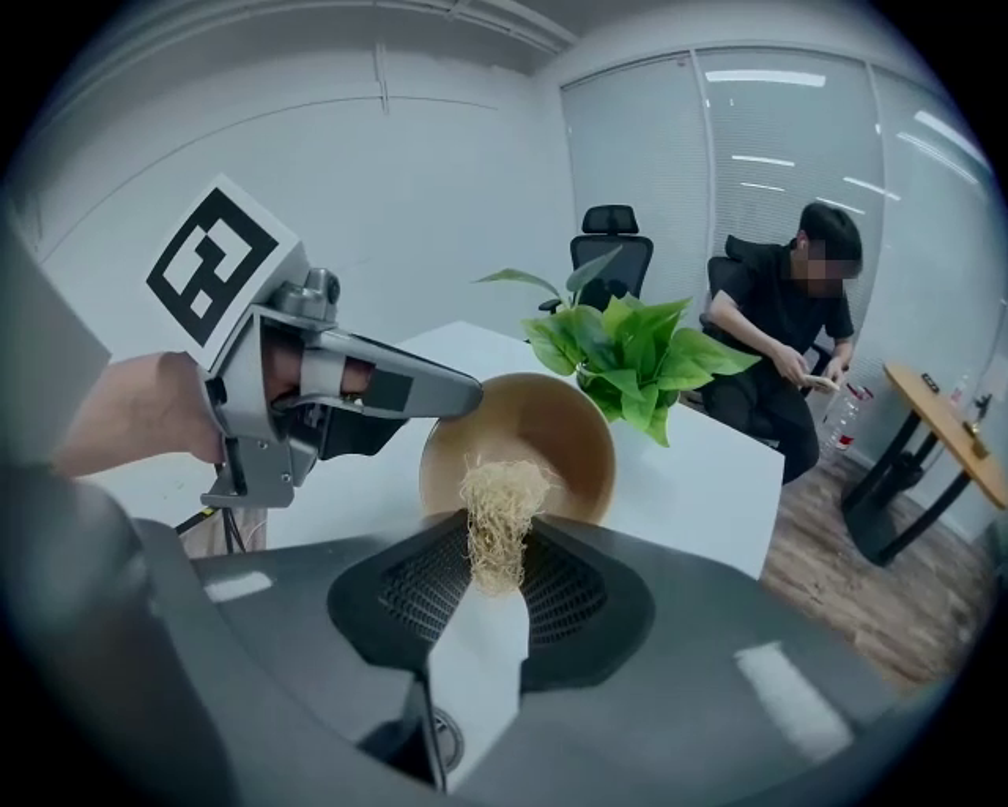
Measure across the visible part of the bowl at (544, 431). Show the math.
Physical span ≈ 12.5 cm
Edges: (426, 442), (614, 450)
Span in the image = √((614 − 426)² + (450 − 442)²) = 188 px
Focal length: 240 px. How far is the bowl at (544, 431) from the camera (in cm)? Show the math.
Depth = focal length × physical span ÷ span in the image = 240 × 12.5 ÷ 188 = 16.0 cm
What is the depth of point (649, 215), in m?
1.276
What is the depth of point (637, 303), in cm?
25.0
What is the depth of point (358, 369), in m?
0.104
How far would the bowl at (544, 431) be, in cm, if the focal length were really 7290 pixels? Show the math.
Depth = focal length × physical span ÷ span in the image = 7290 × 12.5 ÷ 188 = 484.7 cm
